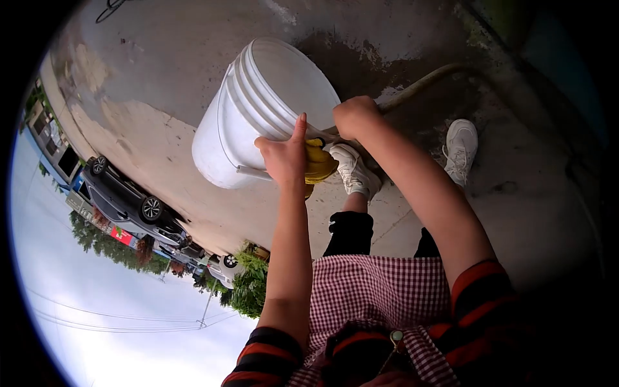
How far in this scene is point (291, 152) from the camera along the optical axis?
313 millimetres

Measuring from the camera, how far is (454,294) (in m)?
0.166

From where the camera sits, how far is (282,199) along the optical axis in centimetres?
30.8

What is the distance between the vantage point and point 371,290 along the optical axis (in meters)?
0.374

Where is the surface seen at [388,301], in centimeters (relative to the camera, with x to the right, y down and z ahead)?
(14.6, 20.4, 32.9)

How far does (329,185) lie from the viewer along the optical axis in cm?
92.6

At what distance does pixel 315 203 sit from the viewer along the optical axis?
109.8cm

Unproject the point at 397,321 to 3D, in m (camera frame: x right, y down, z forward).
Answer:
(0.161, 0.237, 0.299)

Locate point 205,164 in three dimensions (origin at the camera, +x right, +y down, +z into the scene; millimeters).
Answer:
(-292, -87, 473)

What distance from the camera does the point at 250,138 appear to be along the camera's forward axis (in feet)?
1.317

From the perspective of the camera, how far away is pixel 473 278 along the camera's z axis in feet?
0.485

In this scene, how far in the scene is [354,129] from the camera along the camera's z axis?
0.834 ft
